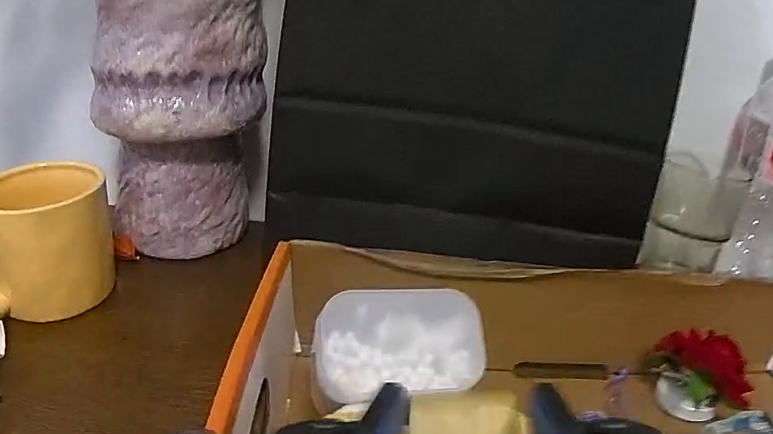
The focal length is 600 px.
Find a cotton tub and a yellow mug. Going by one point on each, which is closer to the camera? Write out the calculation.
Cotton tub: pixel (396, 345), depth ≈ 23.3 cm
Yellow mug: pixel (41, 240), depth ≈ 29.0 cm
Compare the depths: 23.3 < 29.0
Closer to the camera: cotton tub
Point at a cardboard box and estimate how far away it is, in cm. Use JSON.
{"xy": [674, 301], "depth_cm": 34.1}
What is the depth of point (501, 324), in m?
0.34
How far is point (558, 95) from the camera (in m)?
0.36
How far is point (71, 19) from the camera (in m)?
0.43
